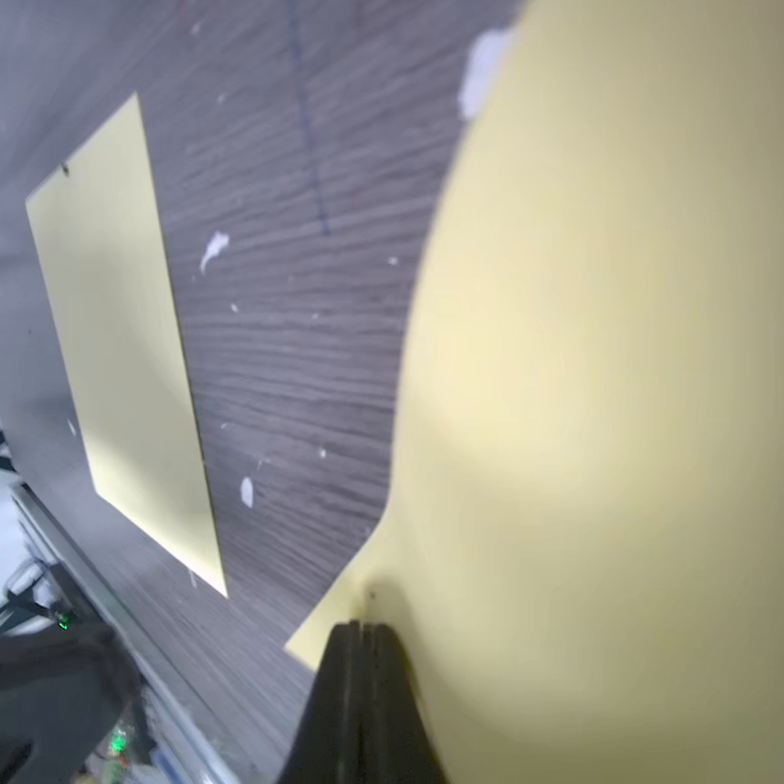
Q: how far the pale yellow paper sheet near (x=90, y=210) from gripper fingers
A: 16.3 centimeters
